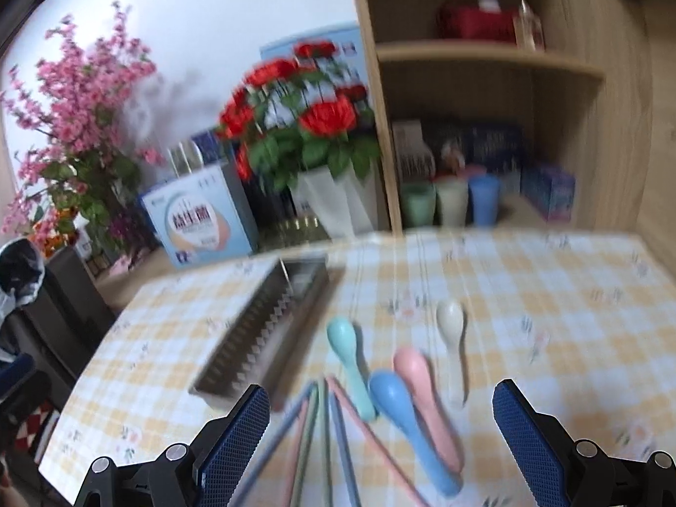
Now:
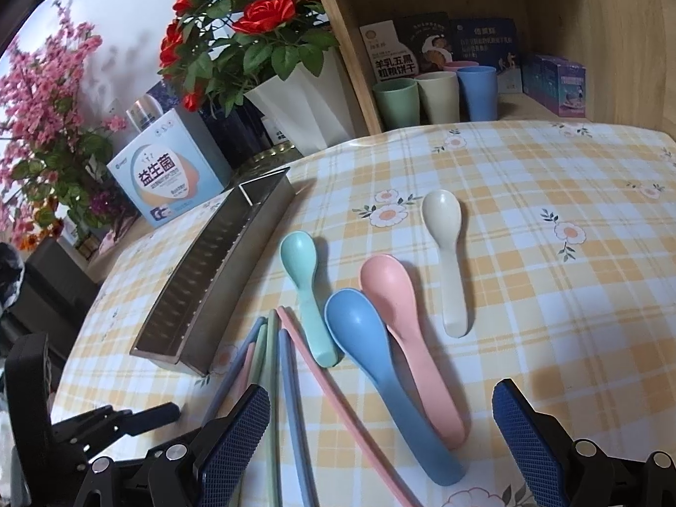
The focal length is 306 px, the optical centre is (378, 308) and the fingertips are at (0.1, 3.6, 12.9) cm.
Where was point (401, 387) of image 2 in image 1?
[422, 436]
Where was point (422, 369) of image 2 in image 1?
[435, 425]
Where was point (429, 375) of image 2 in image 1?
[439, 429]
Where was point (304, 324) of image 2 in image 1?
[349, 390]
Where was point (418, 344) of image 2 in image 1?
[432, 410]
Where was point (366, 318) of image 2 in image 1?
[398, 392]
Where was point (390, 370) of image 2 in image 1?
[415, 426]
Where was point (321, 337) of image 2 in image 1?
[365, 401]
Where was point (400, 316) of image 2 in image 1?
[420, 392]
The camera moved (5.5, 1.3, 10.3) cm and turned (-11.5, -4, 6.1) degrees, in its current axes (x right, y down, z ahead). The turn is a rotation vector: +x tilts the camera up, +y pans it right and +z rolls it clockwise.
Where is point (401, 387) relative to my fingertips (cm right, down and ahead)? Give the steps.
Same point in image 1: (422, 436)
Lens distortion: too large to triangulate
Estimated depth: about 17.1 cm
Right of the camera = (x - centre x) * depth / focal length = (401 - 378) * 17.1 / 306 = 1.3 cm
Down from the camera = (y - centre y) * depth / focal length = (387 - 308) * 17.1 / 306 = 4.4 cm
From the fingertips = (right, down, depth) - fingertips = (1.3, 4.4, 17.1) - (0.1, 3.6, 12.9) = (1.2, 0.8, 4.2) cm
Between the fingers? no
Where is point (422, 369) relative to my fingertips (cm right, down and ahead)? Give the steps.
Same point in image 1: (435, 425)
Lens distortion: too large to triangulate
Estimated depth: about 17.8 cm
Right of the camera = (x - centre x) * depth / focal length = (422 - 378) * 17.8 / 306 = 2.6 cm
Down from the camera = (y - centre y) * depth / focal length = (369 - 308) * 17.8 / 306 = 3.5 cm
From the fingertips = (right, down, depth) - fingertips = (2.6, 3.5, 17.8) - (0.1, 3.6, 12.9) = (2.5, -0.1, 4.9) cm
Between the fingers? no
